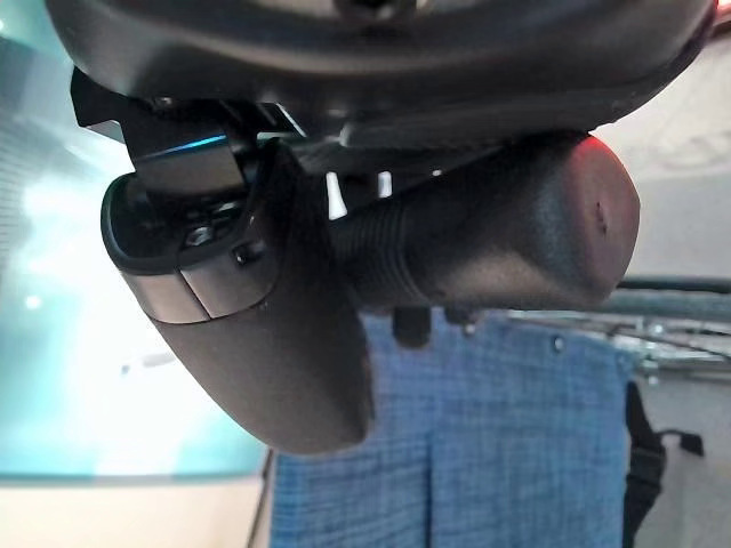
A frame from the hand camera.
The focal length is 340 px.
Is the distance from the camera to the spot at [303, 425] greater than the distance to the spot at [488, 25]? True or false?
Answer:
True.
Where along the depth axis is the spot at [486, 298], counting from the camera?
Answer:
Around 2.5 in.
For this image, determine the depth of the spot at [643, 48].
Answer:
Around 1.7 in.
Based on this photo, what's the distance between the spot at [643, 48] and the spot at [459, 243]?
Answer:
Around 1.4 in.
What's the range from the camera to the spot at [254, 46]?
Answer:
Around 1.6 in.
